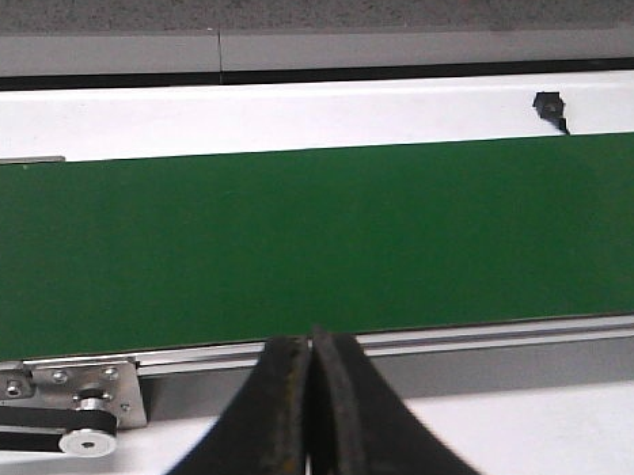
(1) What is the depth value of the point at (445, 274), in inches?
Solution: That's 14.7 in.
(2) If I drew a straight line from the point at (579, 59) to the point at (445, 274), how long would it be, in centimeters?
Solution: Roughly 37.1 cm.
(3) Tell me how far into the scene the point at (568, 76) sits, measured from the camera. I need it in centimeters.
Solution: About 63.9 cm from the camera.
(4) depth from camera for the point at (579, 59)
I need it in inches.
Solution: 25.2 in or so.
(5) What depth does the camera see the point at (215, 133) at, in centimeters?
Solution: Maybe 55.8 cm.
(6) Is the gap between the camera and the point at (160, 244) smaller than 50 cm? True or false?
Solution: true
